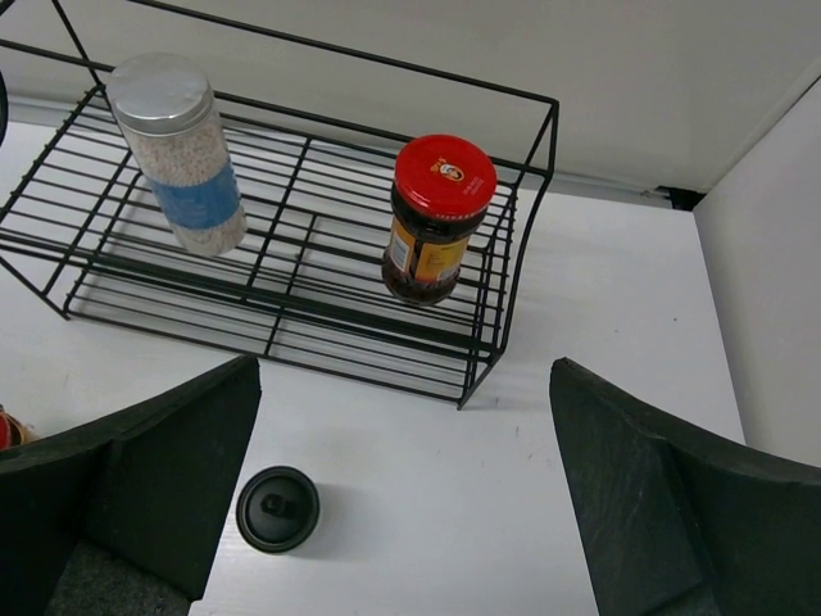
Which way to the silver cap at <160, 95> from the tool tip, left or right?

Pretty sure it's left.

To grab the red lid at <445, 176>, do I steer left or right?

My answer: right.

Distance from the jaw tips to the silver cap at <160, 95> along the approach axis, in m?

The silver cap at <160, 95> is 0.203 meters ahead.

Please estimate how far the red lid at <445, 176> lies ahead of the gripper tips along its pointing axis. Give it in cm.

18.5 centimeters forward.

